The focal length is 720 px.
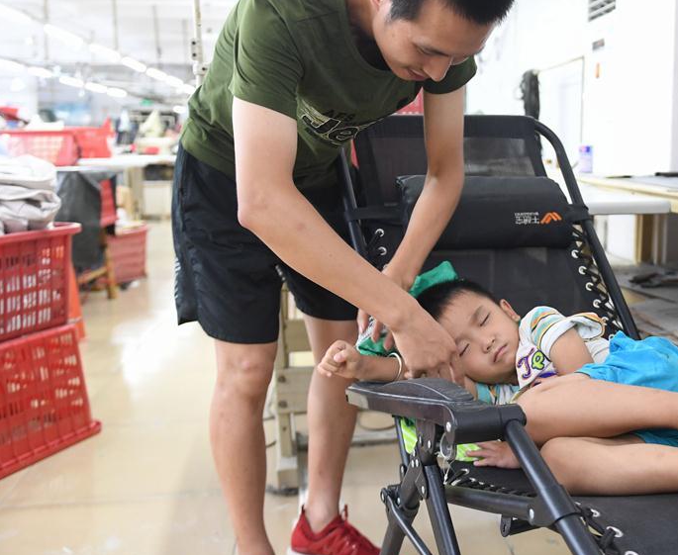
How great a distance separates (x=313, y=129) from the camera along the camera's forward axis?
55.2 inches

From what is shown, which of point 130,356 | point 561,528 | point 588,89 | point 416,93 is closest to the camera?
point 561,528

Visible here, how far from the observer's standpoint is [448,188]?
1.52 m

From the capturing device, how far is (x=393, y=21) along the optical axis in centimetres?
108

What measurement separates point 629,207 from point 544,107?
14.3 ft

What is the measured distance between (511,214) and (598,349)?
429mm

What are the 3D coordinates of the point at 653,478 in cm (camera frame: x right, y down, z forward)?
(49, 31, 113)

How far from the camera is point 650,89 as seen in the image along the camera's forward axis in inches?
127

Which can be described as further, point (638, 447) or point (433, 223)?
point (433, 223)

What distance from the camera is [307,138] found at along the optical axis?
145cm

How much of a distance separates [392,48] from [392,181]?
0.73 m

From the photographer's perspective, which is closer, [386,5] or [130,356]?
[386,5]

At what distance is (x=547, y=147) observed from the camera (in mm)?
5432

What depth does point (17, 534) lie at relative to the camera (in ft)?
6.77

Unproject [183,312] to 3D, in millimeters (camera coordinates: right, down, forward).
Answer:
(-350, 78, 1634)

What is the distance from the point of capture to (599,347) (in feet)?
4.99

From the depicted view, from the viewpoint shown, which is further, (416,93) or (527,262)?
(527,262)

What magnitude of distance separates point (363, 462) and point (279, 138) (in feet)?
5.25

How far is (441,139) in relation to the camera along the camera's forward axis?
58.5 inches

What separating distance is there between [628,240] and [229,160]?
2.72 metres

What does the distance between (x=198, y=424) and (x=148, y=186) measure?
26.3ft

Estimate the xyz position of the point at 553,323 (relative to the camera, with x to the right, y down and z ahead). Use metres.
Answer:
(0.45, 0.10, 1.50)

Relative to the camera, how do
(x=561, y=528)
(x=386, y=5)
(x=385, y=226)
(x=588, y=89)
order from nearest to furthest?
(x=561, y=528) < (x=386, y=5) < (x=385, y=226) < (x=588, y=89)
